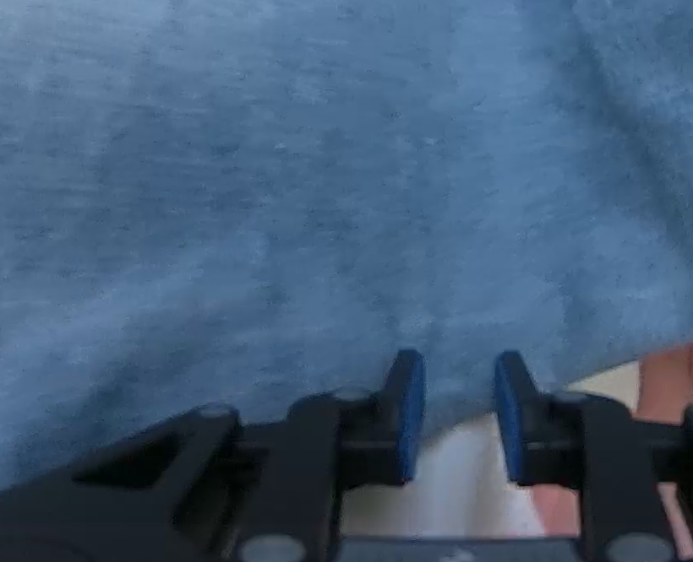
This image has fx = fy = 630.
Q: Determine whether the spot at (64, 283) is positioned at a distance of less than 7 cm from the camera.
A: No
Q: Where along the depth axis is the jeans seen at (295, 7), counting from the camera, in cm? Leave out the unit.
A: 17.8
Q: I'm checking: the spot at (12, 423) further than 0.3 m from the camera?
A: No
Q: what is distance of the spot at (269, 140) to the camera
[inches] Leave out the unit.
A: 6.7
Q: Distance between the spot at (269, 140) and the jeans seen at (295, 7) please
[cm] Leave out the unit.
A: 4.5
